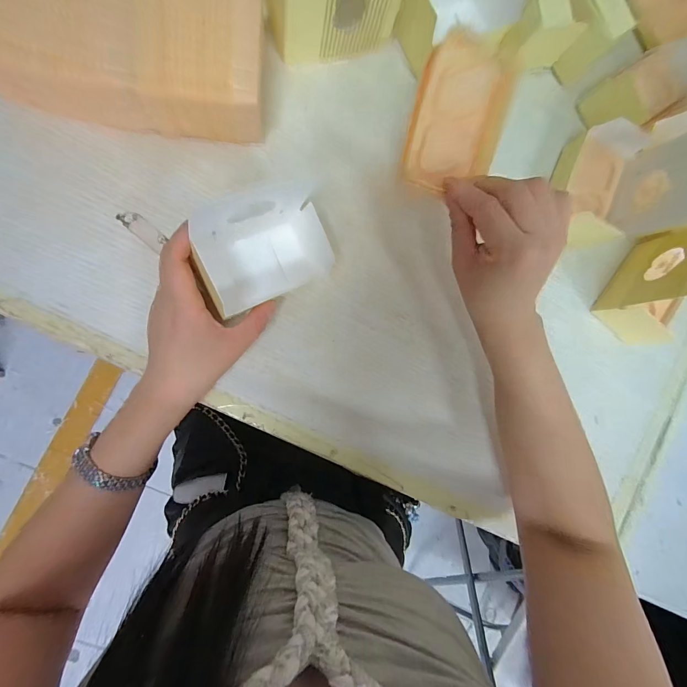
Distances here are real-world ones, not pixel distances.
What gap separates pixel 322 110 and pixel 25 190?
0.893 ft

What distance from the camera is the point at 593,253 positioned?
369mm

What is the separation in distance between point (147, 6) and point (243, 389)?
0.300m

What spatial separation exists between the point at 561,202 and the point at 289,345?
24.7cm

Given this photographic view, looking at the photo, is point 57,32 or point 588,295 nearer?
point 57,32

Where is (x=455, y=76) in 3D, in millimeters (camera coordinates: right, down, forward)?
(82, -195, 248)

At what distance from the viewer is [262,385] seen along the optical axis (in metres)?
0.326

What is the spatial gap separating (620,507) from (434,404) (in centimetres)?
26.1

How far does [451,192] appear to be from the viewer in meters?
0.252

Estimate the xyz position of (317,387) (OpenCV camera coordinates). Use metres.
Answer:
(-0.026, 0.044, 0.337)

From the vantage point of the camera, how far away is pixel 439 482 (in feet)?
1.159

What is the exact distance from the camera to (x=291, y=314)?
32.7 centimetres

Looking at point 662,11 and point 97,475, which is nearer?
point 97,475

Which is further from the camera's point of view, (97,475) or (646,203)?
(646,203)

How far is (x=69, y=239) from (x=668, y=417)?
654 millimetres

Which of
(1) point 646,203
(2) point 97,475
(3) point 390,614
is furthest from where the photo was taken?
(1) point 646,203

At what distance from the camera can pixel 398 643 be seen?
20.4 centimetres

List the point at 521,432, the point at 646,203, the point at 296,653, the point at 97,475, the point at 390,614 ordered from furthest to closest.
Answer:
the point at 646,203
the point at 521,432
the point at 97,475
the point at 390,614
the point at 296,653

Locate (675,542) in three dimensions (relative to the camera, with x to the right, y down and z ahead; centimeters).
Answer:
(39.6, 23.7, 40.5)

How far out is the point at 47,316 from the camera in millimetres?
293

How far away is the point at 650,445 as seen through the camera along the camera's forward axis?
398mm

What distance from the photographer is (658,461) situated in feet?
1.313

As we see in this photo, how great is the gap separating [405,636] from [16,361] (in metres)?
1.198
